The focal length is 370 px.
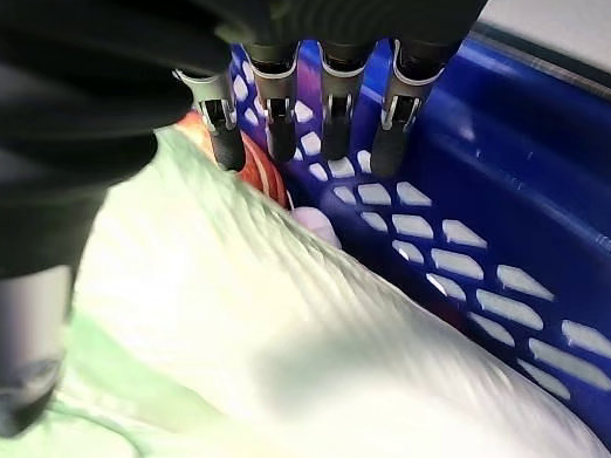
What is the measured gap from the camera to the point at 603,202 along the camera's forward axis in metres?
0.120

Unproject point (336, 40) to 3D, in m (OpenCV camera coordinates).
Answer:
(0.006, -0.039, 0.079)

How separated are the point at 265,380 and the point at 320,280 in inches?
1.85

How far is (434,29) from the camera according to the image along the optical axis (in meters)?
0.078

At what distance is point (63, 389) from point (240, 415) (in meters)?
0.113

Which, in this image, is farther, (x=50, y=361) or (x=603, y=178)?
(x=603, y=178)

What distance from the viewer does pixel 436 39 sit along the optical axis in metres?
0.081

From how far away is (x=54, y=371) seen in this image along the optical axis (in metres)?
0.080

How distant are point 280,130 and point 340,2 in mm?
83

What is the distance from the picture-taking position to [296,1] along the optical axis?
64 millimetres

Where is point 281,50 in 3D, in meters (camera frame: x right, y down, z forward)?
(-0.007, -0.052, 0.112)

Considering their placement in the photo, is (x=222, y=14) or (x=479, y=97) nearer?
(x=222, y=14)

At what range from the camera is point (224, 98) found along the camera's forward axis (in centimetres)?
13.1

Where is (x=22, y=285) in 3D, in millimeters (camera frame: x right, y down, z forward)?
(-48, 10, 63)

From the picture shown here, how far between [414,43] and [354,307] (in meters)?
0.101

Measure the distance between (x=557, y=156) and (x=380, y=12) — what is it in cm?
9.3

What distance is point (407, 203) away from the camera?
19.0 centimetres

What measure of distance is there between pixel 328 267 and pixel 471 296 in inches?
2.97

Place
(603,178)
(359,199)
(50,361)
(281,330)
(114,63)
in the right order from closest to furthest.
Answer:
(114,63), (50,361), (603,178), (281,330), (359,199)

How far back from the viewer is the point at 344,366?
5.70 inches

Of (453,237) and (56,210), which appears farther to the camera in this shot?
(453,237)

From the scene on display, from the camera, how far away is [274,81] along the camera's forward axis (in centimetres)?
13.0

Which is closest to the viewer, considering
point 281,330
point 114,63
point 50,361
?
point 114,63
